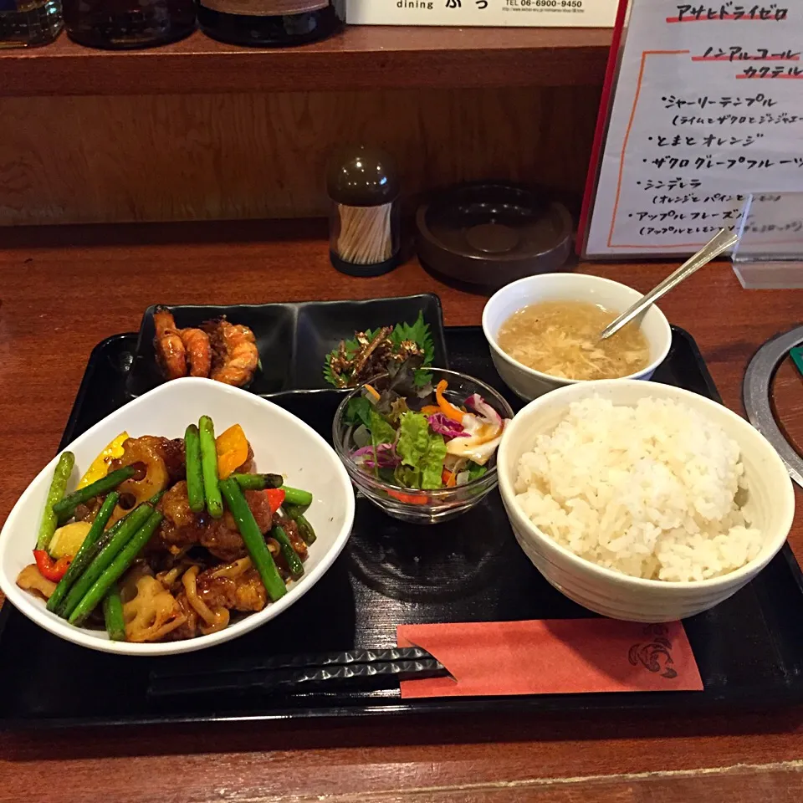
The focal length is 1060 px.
- Please work out how wide the white ceramic bowl @ [617, 585] is. Reply in plain English.
- I'd put it at 12.6 cm.
- The black chopsticks width? Reply in plain English.
- I'd put it at 1.5 cm.
- Estimate the actual length of the soup bowl @ [566, 292]. Reply in plain English.
- About 10.4 cm.
- When you look at this picture and think about how far things are from the camera, which would you say is nearer, the black divided plate @ [291, 338] or the stir-fried chicken dish @ [168, 537]? Reply in plain English.
- Going with the stir-fried chicken dish.
- Need the black divided plate @ [291, 338]'s length. Reply in plain English.
- around 18.7 cm
